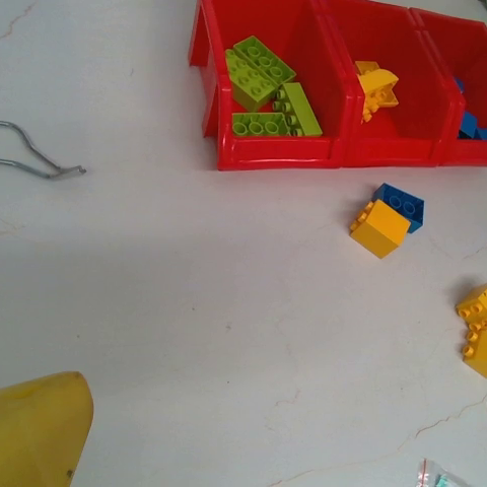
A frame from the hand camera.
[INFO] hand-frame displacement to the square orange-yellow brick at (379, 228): Right by 84 mm / down by 72 mm / forward by 261 mm.
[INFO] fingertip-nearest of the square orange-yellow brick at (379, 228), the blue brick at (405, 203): The square orange-yellow brick.
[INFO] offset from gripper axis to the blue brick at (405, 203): Right by 118 mm / down by 64 mm.
